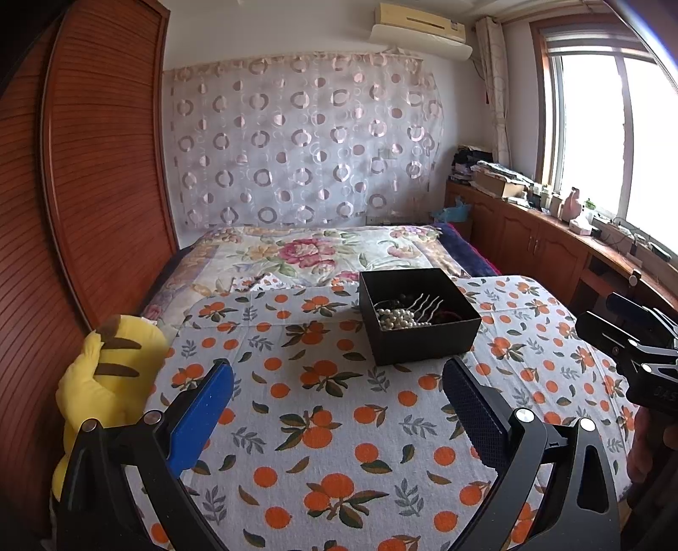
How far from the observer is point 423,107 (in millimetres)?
1710

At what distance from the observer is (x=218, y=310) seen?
383mm

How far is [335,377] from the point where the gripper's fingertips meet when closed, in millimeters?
162

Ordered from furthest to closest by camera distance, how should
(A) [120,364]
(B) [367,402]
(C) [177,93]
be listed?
(C) [177,93], (A) [120,364], (B) [367,402]

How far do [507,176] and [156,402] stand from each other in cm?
201.4

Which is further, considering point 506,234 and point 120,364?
point 506,234

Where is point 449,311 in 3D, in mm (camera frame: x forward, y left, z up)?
(319, -144, -30)

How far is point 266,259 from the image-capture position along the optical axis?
1.143m

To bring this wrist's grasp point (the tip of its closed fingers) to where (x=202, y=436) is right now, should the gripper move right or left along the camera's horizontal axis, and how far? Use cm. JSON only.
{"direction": "left", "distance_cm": 4.9}

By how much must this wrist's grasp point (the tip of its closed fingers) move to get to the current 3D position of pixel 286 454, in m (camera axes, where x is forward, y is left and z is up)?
(0.067, 0.047, -0.115)

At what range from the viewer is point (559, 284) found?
1.061m

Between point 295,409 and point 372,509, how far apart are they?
12.6 cm

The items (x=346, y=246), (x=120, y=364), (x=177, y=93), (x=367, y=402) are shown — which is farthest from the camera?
(x=177, y=93)

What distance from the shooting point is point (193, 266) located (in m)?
0.972

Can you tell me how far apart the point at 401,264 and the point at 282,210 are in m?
1.328

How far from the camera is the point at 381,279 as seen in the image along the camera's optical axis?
0.367m

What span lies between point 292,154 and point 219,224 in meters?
0.845

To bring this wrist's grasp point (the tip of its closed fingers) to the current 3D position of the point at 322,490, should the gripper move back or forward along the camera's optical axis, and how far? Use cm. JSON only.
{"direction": "forward", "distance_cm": 3.9}

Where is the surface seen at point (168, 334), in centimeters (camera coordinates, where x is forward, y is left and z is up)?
(59.9, 46.9, -12.7)

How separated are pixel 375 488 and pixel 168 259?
1293 mm

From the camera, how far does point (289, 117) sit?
1667 mm

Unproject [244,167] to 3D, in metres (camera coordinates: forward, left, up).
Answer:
(1.815, 0.749, 0.958)

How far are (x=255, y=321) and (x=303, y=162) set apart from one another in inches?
72.83

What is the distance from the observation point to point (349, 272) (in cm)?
103.5

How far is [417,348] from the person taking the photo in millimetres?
280

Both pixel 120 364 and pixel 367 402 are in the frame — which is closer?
pixel 367 402

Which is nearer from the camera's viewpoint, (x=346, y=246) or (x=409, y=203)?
(x=346, y=246)
